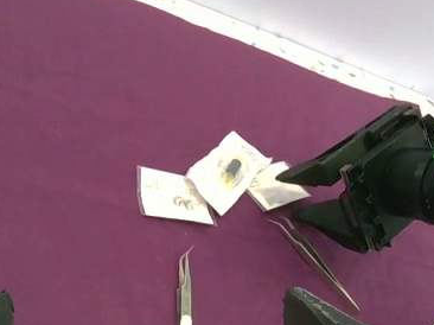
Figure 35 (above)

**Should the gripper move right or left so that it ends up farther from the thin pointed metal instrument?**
left

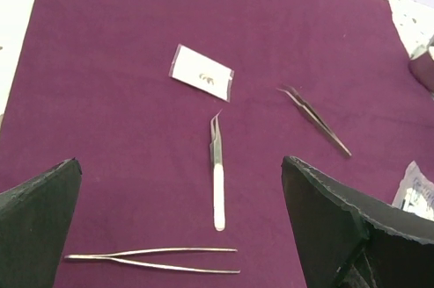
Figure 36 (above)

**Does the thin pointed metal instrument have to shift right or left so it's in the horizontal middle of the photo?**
left

